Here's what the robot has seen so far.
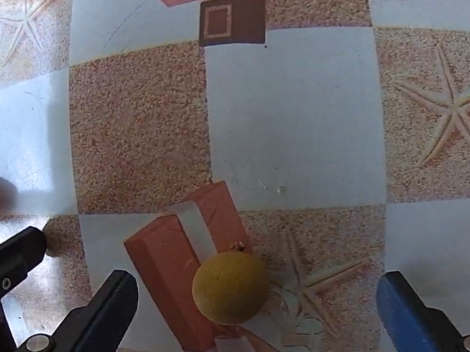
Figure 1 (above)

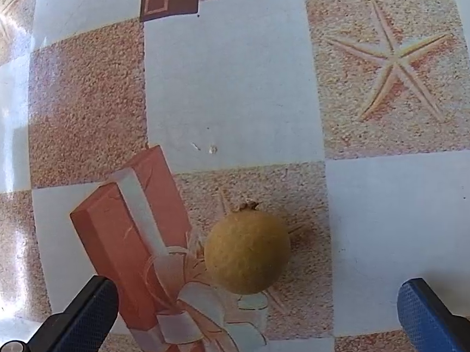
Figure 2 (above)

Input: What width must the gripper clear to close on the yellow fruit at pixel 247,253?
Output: 1.2 inches.
